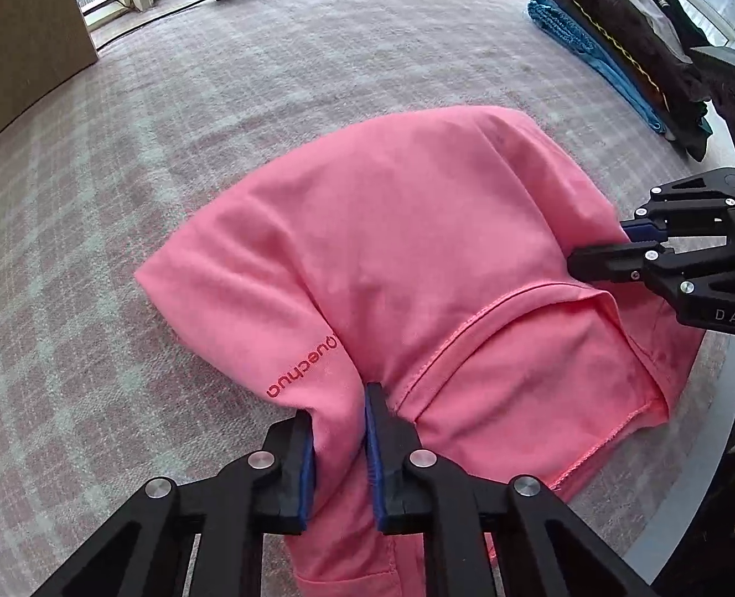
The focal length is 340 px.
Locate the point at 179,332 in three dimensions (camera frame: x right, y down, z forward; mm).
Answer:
(-67, 12, 108)

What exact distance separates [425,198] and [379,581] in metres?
0.153

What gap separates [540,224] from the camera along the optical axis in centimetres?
15.1

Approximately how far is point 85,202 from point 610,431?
1.011ft

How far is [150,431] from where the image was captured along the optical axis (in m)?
0.113

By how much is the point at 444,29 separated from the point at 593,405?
34.0 cm

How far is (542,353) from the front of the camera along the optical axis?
128 mm

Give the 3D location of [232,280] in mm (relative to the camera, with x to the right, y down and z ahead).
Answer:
(-46, -6, 110)

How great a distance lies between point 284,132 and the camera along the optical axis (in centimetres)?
17.0

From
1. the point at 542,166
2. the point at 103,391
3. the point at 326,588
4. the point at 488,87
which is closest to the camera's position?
the point at 326,588

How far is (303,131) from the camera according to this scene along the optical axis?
0.562 feet

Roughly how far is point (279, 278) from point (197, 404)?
0.063 metres

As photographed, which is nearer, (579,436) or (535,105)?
(579,436)

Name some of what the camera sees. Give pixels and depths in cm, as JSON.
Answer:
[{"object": "pink garment", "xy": [404, 234], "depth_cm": 13.0}]

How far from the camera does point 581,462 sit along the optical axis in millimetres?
120

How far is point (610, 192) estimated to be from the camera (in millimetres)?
204

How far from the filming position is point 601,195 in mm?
150

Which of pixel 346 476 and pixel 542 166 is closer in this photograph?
pixel 346 476
